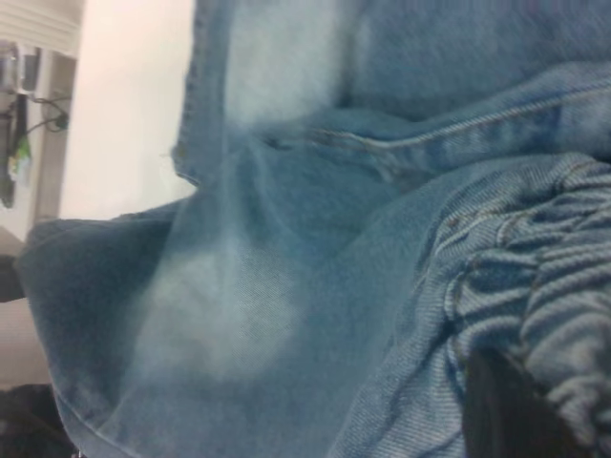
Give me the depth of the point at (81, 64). It's about 86.3 cm away.
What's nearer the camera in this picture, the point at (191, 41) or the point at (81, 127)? I'd say the point at (191, 41).
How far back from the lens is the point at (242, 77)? 43.2 cm.
